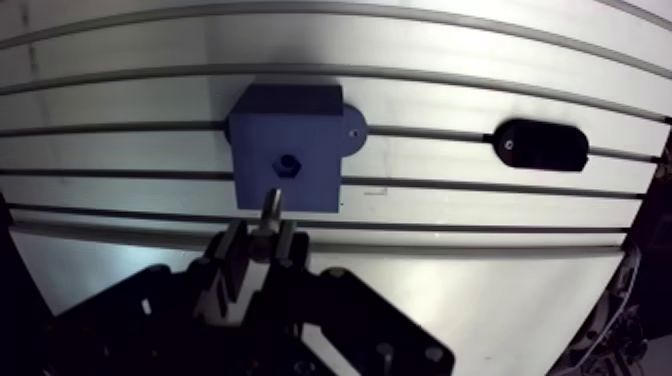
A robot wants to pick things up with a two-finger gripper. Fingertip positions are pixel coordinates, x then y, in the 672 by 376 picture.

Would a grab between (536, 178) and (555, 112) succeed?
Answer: Yes

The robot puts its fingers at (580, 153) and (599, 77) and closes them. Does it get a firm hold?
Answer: No

